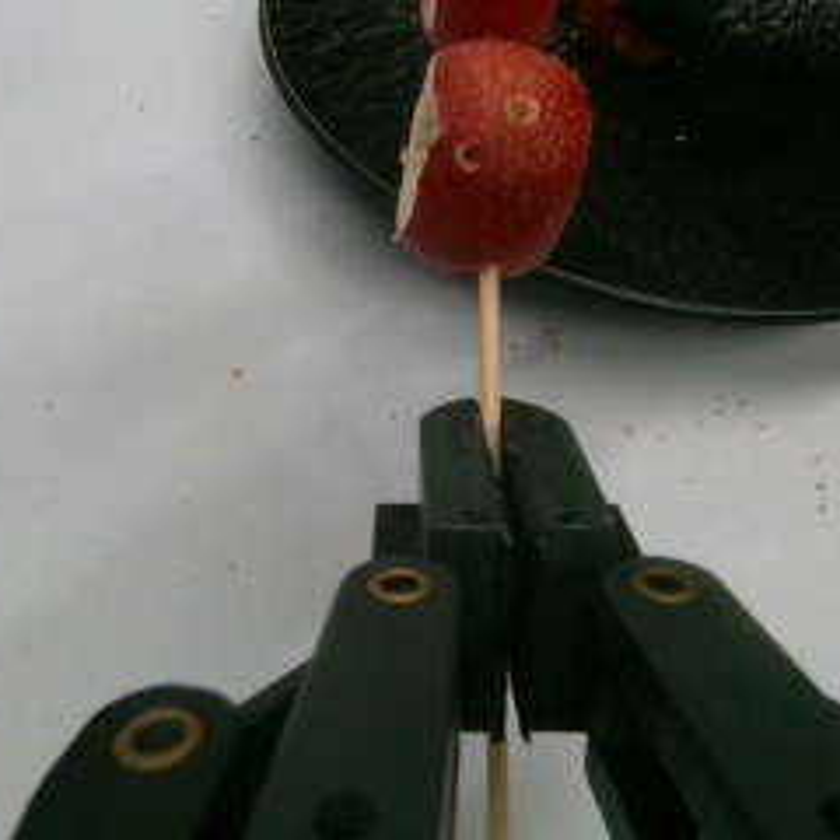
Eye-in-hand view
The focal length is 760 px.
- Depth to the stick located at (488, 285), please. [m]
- Approximately 0.108 m.
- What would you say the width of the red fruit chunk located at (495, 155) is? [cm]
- Close to 2.3 cm.
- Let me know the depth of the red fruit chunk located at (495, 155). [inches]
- 3.7 in or so.
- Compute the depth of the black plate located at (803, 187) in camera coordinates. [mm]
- Approximately 199 mm.
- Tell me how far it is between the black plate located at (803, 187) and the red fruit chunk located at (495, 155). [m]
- The distance is about 0.144 m.
